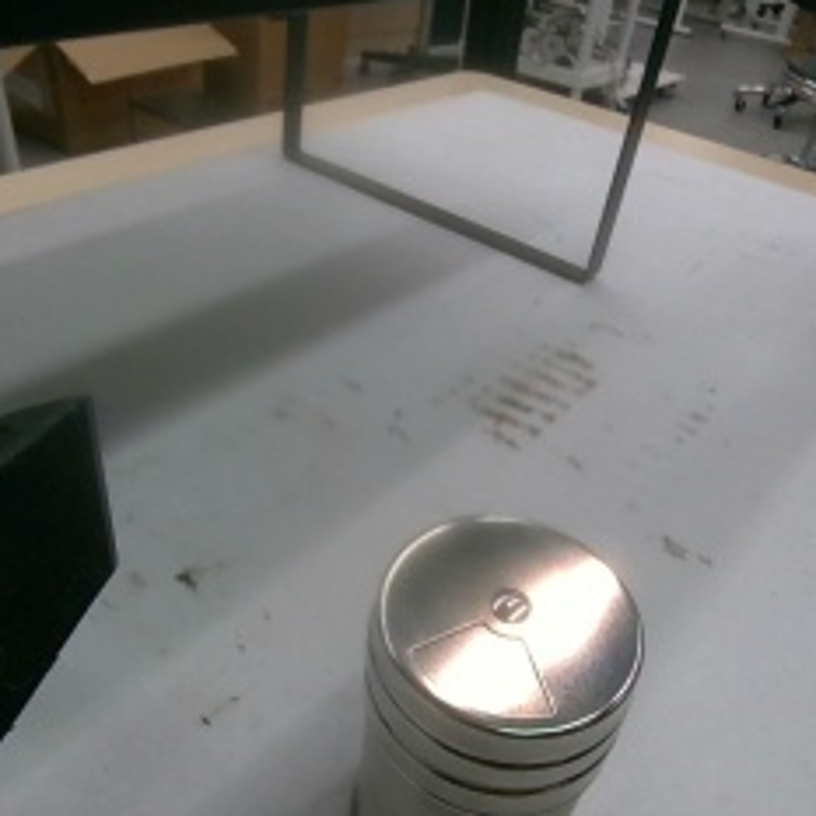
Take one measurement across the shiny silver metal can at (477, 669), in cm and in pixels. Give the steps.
True span ~ 3.8 cm
Endpoints: (369, 661), (635, 682)
Apparent span = sqrt((635 - 369)**2 + (682 - 661)**2) = 267 px
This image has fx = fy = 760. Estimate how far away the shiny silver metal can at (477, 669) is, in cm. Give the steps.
Depth = focal length * true span / apparent span = 760 * 3.8 / 267 = 10.8 cm
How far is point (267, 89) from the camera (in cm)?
246.5
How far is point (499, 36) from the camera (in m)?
1.311
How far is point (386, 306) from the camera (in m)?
0.336
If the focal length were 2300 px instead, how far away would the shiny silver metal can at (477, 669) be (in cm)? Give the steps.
Depth = focal length * true span / apparent span = 2300 * 3.8 / 267 = 32.7 cm
